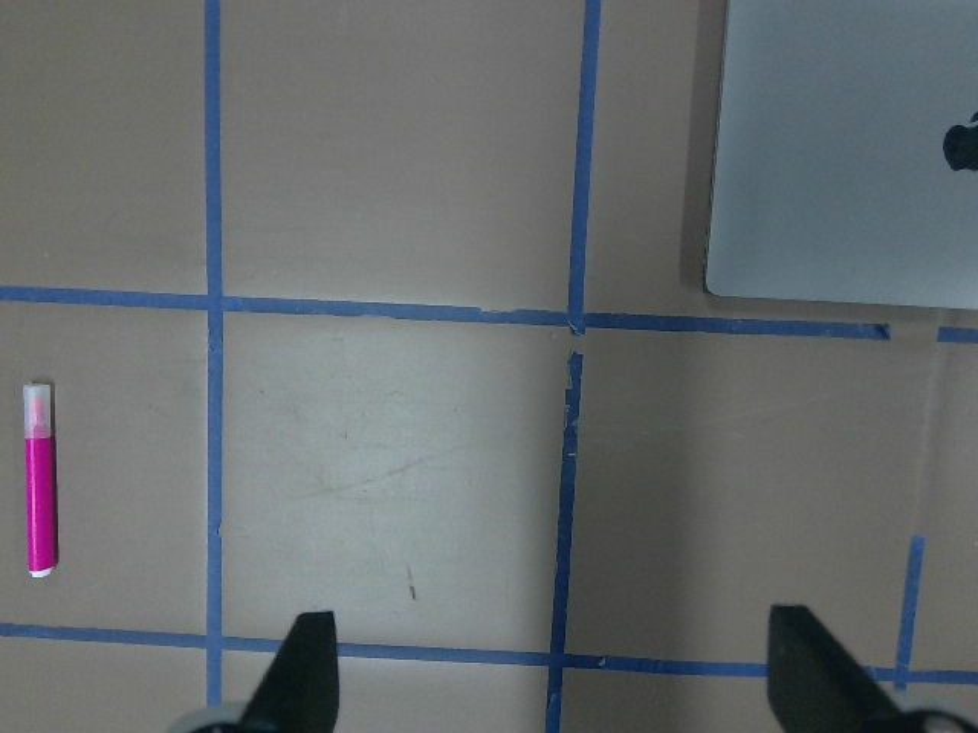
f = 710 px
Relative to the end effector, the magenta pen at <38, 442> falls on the left.
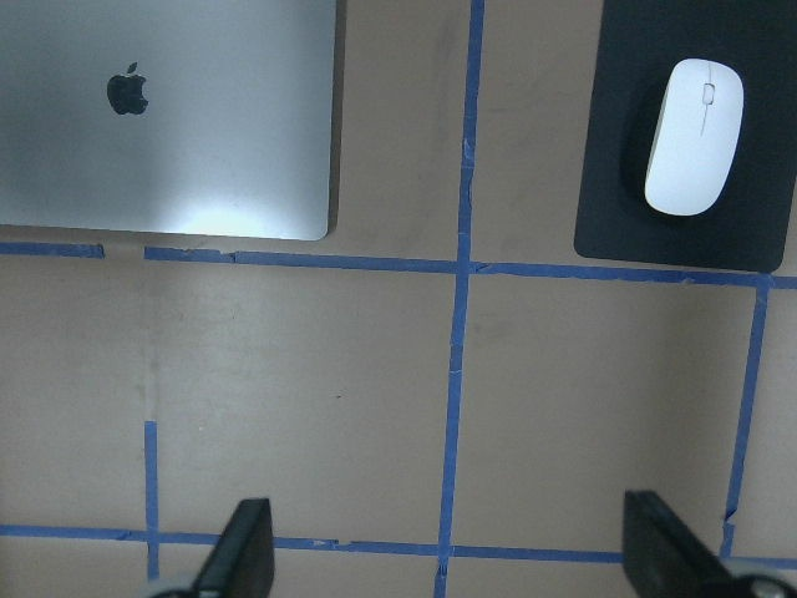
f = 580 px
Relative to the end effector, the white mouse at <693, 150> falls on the right.
